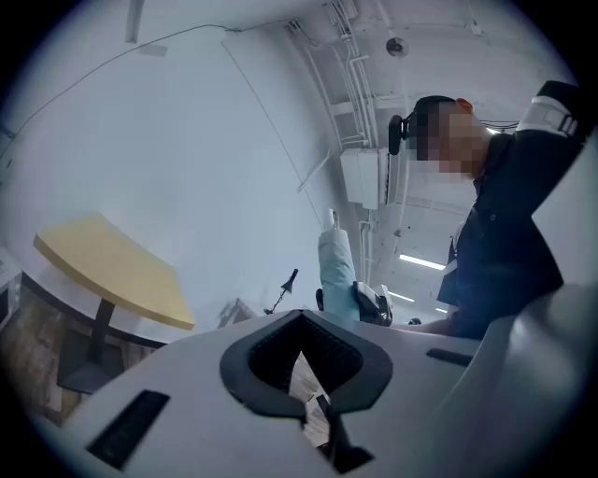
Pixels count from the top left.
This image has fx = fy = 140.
Q: Tell me the distance from the viewpoint to pixel (305,301). In cm, please.
A: 239.4 cm
Q: What is the depth value of pixel (426,213) (cm)?
A: 253.8 cm
Q: Which one's further back, pixel (200,280) or pixel (250,171)?
A: pixel (250,171)
Q: Which is nearest the camera out of pixel (228,307) and pixel (363,180)?
A: pixel (228,307)
Q: Distance of pixel (232,206) from the lens (cm)?
A: 106.1 cm
Q: Pixel (305,301) from pixel (228,307), distance (cm)?
A: 151.7 cm
